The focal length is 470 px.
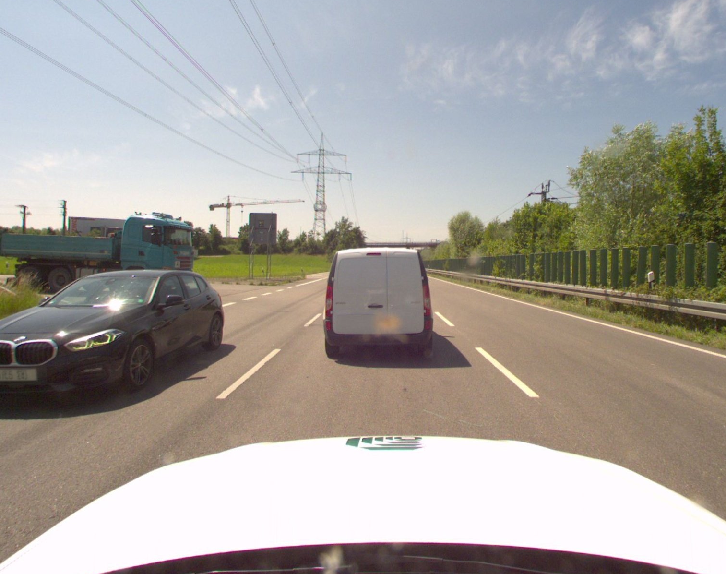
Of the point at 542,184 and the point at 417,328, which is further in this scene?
the point at 542,184

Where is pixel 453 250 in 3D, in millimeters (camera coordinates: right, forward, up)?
(10353, 52446, 4131)

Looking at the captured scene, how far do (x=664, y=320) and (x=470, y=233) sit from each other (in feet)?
136

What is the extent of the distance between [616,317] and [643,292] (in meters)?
0.90

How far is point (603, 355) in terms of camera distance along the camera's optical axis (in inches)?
292

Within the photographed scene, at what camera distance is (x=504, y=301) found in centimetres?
1801

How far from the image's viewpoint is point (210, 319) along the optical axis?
8.22m

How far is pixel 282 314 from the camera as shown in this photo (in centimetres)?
1390

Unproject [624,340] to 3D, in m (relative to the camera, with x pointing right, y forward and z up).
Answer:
(4.95, 8.71, -0.99)

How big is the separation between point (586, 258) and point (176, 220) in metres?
16.8

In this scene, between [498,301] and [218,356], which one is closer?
[218,356]

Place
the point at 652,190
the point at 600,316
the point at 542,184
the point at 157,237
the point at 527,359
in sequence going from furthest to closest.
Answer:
the point at 542,184
the point at 157,237
the point at 652,190
the point at 600,316
the point at 527,359

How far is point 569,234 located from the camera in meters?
21.2

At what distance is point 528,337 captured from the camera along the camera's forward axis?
9.14 meters

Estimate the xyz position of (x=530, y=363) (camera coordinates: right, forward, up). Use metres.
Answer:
(2.51, 6.95, -1.11)

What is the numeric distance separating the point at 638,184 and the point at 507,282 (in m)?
7.36

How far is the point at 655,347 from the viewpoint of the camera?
8.09m

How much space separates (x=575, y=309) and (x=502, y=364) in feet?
28.6

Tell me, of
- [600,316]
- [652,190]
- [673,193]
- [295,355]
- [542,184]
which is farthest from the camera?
[542,184]

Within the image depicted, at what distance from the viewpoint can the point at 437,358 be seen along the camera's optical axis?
290 inches

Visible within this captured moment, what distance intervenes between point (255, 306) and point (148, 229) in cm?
679

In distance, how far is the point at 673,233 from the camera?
47.4ft

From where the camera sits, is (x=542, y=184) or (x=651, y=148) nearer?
(x=651, y=148)
